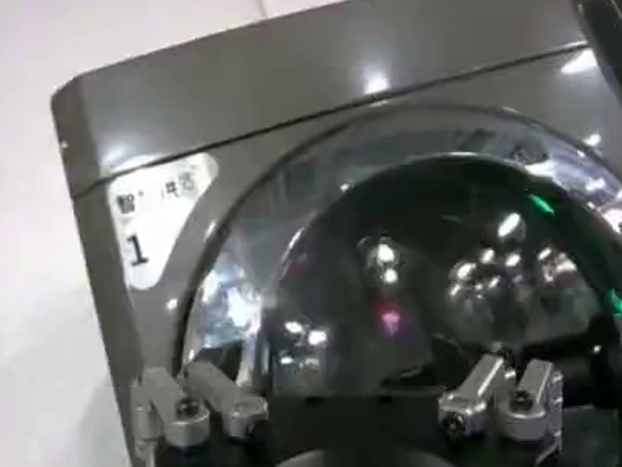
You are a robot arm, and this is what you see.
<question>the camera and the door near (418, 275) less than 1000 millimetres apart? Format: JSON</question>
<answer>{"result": true}</answer>
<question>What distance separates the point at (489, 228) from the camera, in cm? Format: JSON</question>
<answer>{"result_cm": 56.3}</answer>
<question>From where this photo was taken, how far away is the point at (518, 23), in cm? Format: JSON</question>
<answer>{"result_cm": 61.2}</answer>
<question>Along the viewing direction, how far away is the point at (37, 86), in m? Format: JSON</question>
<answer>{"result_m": 1.159}</answer>
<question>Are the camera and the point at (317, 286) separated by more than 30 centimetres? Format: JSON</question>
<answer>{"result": true}</answer>
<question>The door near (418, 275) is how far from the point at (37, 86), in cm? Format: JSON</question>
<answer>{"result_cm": 103.3}</answer>
